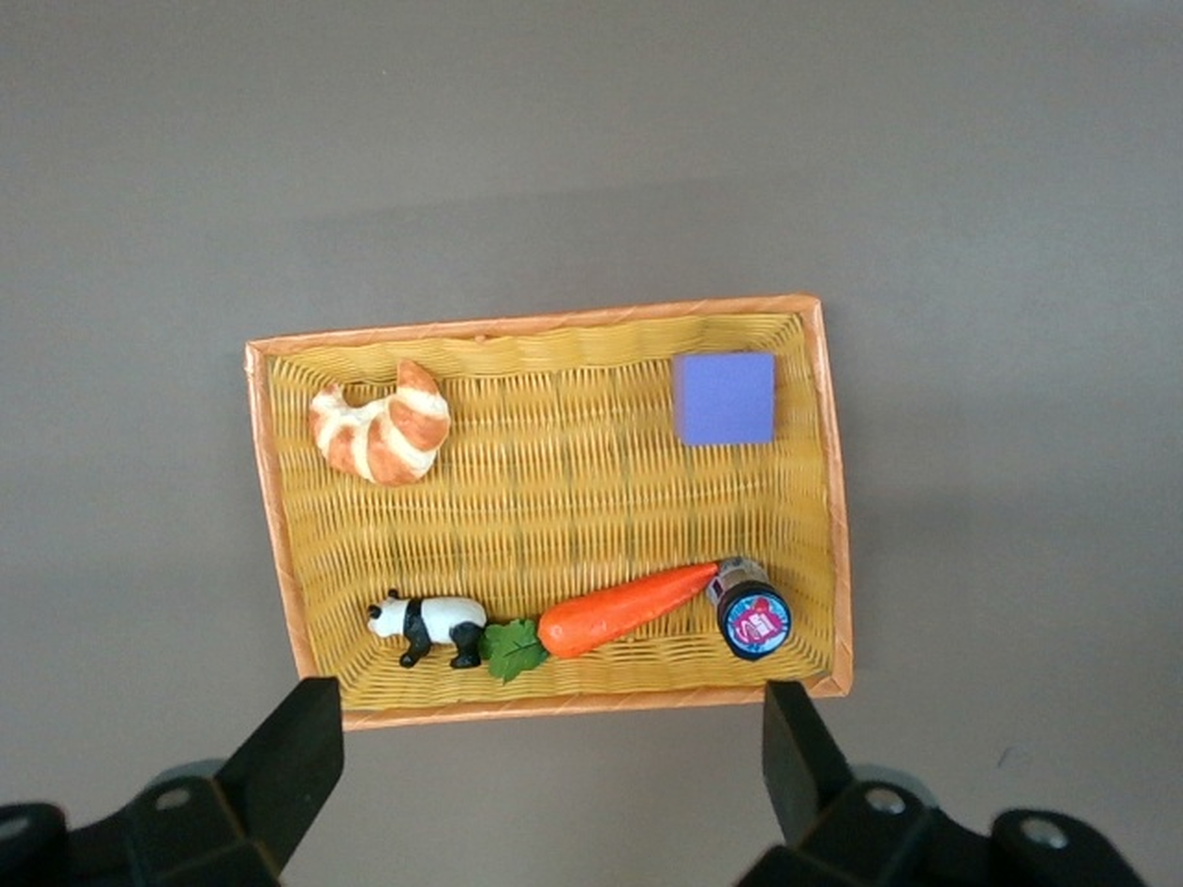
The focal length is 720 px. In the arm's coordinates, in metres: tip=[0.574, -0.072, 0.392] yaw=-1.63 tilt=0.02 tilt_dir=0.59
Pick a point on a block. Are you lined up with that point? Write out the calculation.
Block: pixel (725, 401)
Spot straight below the gripper: (590, 494)
Gap right in the picture ≈ 0.094 m
Gap up in the picture ≈ 0.070 m
Picture right, in the arm's axes = (cos(yaw), sin(yaw)) = (cos(-1.63), sin(-1.63)) = (-0.059, -0.998)
Picture up, in the arm's axes = (-sin(yaw), cos(yaw)) = (0.998, -0.059)
Move = gap right × picture right + gap up × picture up = 0.094 × (-0.059, -0.998) + 0.070 × (0.998, -0.059) = (0.064, -0.098) m
Target = tip + move = (0.574, -0.072) + (0.064, -0.098) = (0.638, -0.170) m
Length of the move = √(0.064² + (-0.098)²) = 0.117 m
Lined up (within 0.02 m)? 0.117 ≥ 0.02, so no
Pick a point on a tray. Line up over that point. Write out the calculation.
Tray: pixel (564, 490)
Spot straight below the gripper: (590, 494)
Gap right in the picture ≈ -0.019 m
Gap up in the picture ≈ 0.003 m
Picture right, in the arm's axes = (cos(yaw), sin(yaw)) = (cos(-1.63), sin(-1.63)) = (-0.059, -0.998)
Picture up, in the arm's axes = (-sin(yaw), cos(yaw)) = (0.998, -0.059)
Move = gap right × picture right + gap up × picture up = -0.019 × (-0.059, -0.998) + 0.003 × (0.998, -0.059) = (0.004, 0.019) m
Target = tip + move = (0.574, -0.072) + (0.004, 0.019) = (0.578, -0.053) m
Length of the move = √(0.004² + 0.019²) = 0.019 m
Lined up before moving (within 0.02 m)? 0.019 < 0.02, so yes
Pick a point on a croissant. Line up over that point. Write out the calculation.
Croissant: pixel (383, 442)
Spot straight below the gripper: (590, 494)
Gap right in the picture ≈ -0.143 m
Gap up in the picture ≈ 0.046 m
Picture right, in the arm's axes = (cos(yaw), sin(yaw)) = (cos(-1.63), sin(-1.63)) = (-0.059, -0.998)
Picture up, in the arm's axes = (-sin(yaw), cos(yaw)) = (0.998, -0.059)
Move = gap right × picture right + gap up × picture up = -0.143 × (-0.059, -0.998) + 0.046 × (0.998, -0.059) = (0.054, 0.140) m
Target = tip + move = (0.574, -0.072) + (0.054, 0.140) = (0.628, 0.068) m
Length of the move = √(0.054² + 0.140²) = 0.150 m
Lined up before moving (within 0.02 m)? 0.150 ≥ 0.02, so no
